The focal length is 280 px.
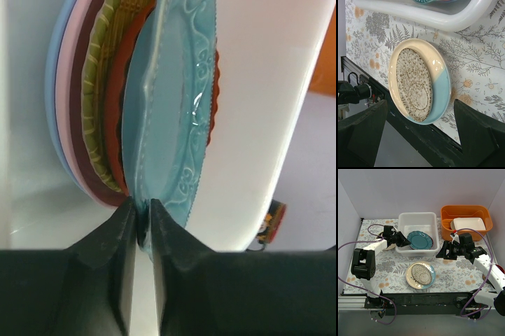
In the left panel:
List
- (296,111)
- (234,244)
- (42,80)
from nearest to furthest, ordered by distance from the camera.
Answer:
(42,80), (234,244), (296,111)

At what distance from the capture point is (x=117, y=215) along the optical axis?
0.370 feet

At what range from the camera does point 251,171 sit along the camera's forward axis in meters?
0.321

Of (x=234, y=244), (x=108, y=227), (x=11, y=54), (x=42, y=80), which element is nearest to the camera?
(x=108, y=227)

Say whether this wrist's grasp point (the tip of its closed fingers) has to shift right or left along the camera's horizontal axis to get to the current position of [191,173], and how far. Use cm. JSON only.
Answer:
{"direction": "right", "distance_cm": 3.0}

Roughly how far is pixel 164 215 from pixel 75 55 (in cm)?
8.4

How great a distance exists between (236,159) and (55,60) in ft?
0.782

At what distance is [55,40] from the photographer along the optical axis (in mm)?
132

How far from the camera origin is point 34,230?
0.211 m

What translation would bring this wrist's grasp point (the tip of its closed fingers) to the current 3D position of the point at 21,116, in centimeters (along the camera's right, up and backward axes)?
(-8.1, 5.3, -2.3)

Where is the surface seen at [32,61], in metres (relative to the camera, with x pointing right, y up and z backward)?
(-0.085, 0.067, -0.165)

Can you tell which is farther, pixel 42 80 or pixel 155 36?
pixel 42 80

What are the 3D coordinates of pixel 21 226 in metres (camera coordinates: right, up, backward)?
(-0.112, -0.045, -0.199)

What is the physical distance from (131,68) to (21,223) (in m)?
0.147

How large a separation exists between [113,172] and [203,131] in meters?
0.077

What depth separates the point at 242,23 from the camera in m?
0.285

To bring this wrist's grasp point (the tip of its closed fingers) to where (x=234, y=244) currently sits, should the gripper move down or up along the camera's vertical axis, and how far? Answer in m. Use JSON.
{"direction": "down", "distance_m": 0.054}

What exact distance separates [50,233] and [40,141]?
0.279ft

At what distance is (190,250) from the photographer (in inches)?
3.12

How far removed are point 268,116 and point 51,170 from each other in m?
0.226

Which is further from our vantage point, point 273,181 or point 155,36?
point 273,181

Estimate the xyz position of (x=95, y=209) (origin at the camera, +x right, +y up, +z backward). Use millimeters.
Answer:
(-71, -40, -261)

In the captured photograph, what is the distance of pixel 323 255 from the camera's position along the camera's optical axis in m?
0.036

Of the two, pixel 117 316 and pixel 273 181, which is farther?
pixel 273 181

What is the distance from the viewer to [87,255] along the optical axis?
72 mm

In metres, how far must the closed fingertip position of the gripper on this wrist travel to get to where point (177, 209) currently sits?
0.050

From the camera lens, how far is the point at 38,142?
0.188 meters
